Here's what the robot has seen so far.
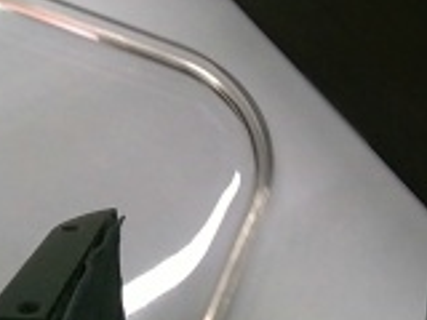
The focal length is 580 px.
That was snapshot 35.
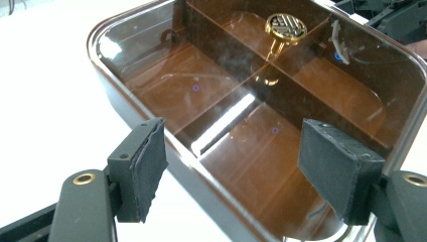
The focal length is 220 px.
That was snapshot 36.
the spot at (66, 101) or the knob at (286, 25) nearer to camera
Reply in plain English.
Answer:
For the spot at (66, 101) versus the knob at (286, 25), closer to the camera is the knob at (286, 25).
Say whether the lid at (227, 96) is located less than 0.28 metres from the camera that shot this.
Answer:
yes
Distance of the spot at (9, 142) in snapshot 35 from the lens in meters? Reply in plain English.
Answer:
The camera sees the spot at (9, 142) in snapshot 35 at a depth of 0.162 metres.
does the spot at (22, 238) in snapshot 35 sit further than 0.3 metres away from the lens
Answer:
no
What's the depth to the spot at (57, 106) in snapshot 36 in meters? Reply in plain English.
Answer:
The spot at (57, 106) in snapshot 36 lies at roughly 0.216 metres from the camera.
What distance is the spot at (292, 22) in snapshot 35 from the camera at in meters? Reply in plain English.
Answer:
By my estimate, the spot at (292, 22) in snapshot 35 is 0.173 metres from the camera.
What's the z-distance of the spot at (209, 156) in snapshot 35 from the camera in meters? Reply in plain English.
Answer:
The distance from the camera to the spot at (209, 156) in snapshot 35 is 0.165 metres.
